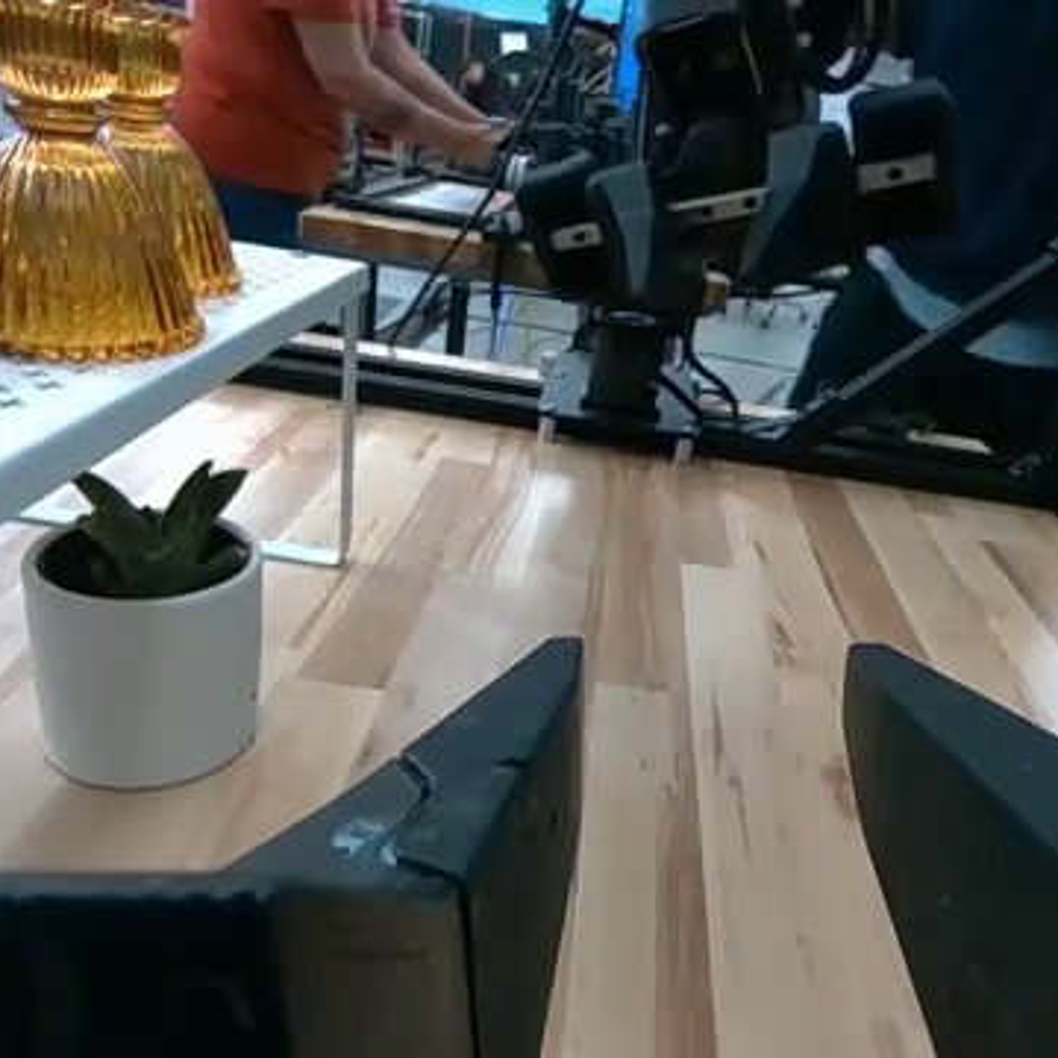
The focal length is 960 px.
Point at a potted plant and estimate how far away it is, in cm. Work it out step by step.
Pixel: (139, 574)
Edges: (136, 508), (162, 783)
Size in the image = sqrt((162 - 136)**2 + (783 - 508)**2) = 276 px
True size ~ 9.6 cm
Depth = focal length * true size / size in the image = 960 * 9.6 / 276 = 33.4 cm
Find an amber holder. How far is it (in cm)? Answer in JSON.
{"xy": [66, 289], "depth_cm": 25.9}
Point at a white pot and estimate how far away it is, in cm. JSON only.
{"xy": [145, 662], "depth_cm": 31.6}
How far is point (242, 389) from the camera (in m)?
0.759
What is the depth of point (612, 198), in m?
0.407
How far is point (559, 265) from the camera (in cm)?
44.3
